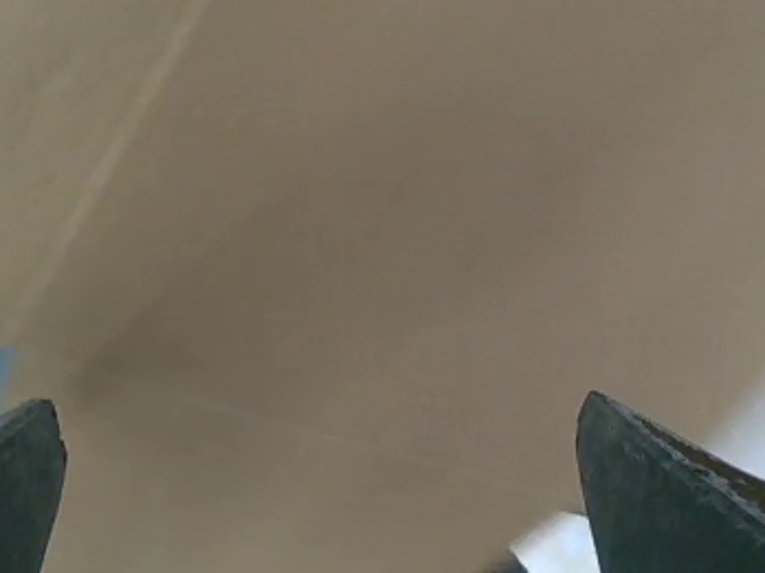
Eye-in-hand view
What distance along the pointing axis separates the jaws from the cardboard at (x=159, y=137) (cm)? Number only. 3.3
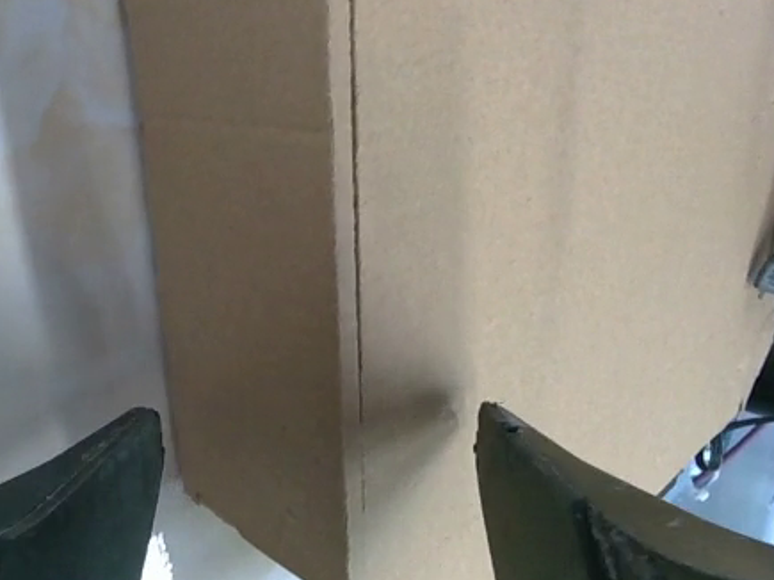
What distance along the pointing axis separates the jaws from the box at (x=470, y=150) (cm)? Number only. 3.0
